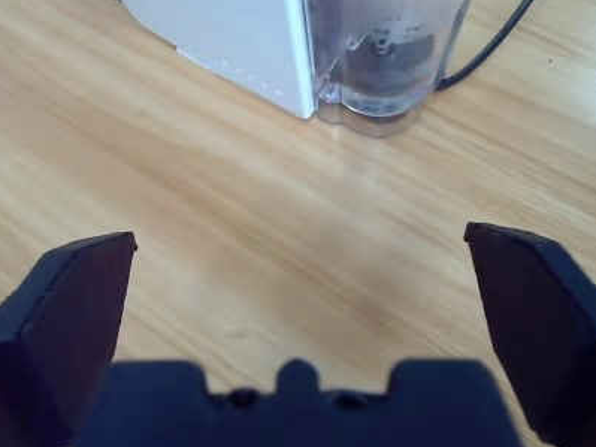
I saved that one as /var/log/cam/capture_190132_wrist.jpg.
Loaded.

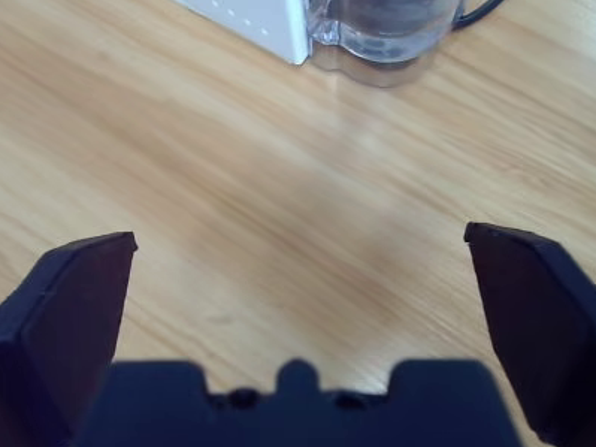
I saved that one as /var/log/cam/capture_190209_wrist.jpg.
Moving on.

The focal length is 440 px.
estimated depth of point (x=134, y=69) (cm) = 29
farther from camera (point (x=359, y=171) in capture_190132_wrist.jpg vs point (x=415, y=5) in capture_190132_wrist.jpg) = point (x=359, y=171) in capture_190132_wrist.jpg
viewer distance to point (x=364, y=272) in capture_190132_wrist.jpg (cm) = 29
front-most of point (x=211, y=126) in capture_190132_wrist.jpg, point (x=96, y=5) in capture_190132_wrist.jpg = point (x=211, y=126) in capture_190132_wrist.jpg
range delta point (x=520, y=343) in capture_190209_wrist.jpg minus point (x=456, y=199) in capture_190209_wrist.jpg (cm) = -16
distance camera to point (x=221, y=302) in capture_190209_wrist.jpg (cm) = 25
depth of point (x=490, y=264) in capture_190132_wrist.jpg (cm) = 11
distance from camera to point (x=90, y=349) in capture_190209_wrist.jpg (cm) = 9
